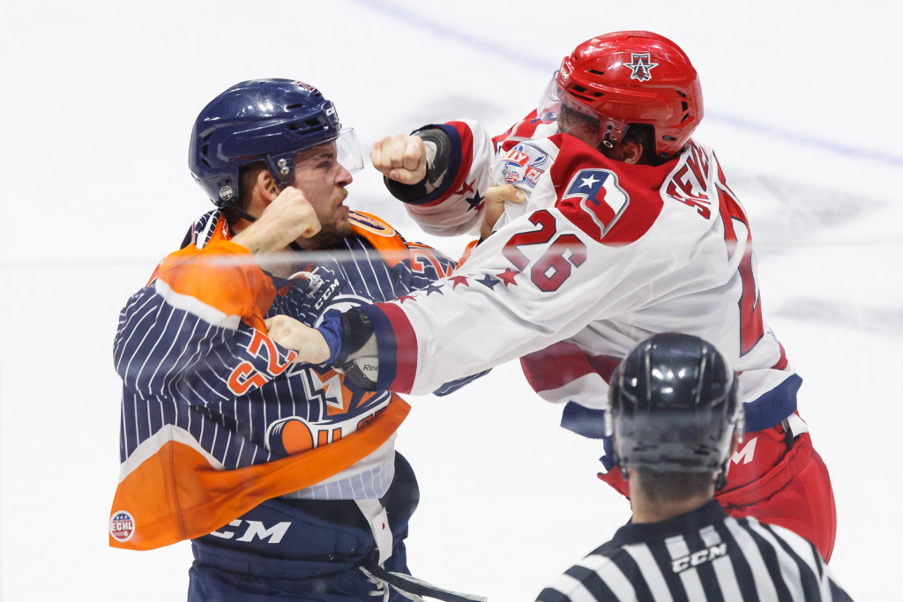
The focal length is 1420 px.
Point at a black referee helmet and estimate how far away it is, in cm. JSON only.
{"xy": [674, 407], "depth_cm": 216.7}
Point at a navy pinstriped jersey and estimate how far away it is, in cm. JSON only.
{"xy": [255, 368], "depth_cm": 243.9}
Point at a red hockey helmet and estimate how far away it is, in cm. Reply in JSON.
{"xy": [634, 85], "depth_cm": 270.0}
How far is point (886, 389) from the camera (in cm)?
271.3
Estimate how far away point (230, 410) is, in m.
2.568
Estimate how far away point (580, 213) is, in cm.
251.7
